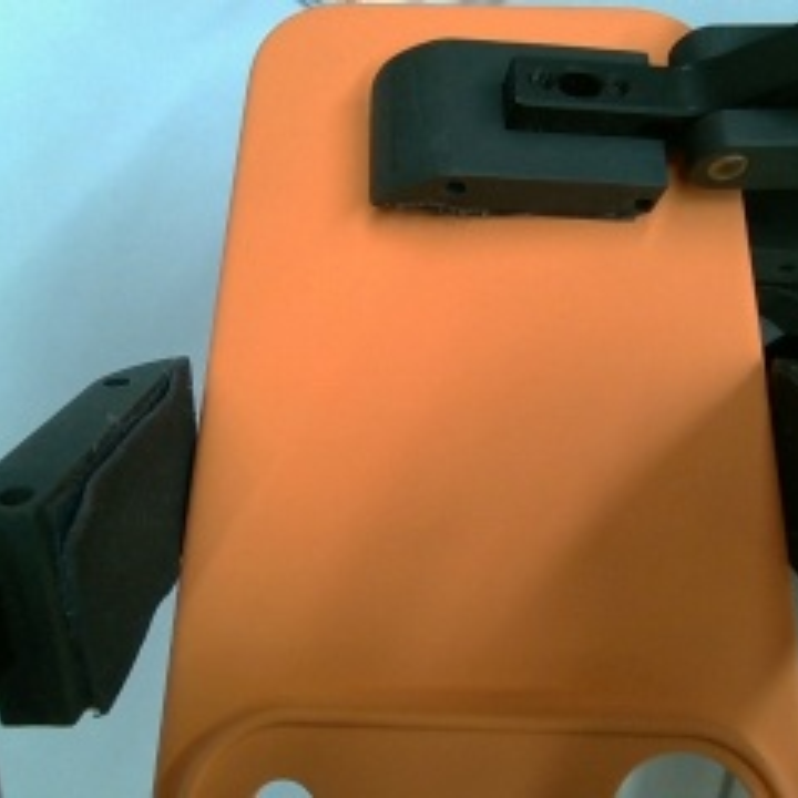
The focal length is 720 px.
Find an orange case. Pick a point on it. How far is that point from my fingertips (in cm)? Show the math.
Where the fingertips would meet: at (496, 412), depth ~ 11.2 cm
Orange case: at (487, 616), depth ~ 8.0 cm
Forward = object depth - fingertip depth = 8.0 - 11.2 = -3.2 cm
Right of the fingertips ~ -0.4 cm
Down from the fingertips ~ 2.2 cm
Total distance = sqrt(forward**2 + right**2 + down**2) = sqrt((-3.2)**2 + (-0.4)**2 + 2.2**2) = 3.9 cm
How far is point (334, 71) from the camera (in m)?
0.097
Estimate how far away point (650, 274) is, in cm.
9.0
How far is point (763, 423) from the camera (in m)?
0.085
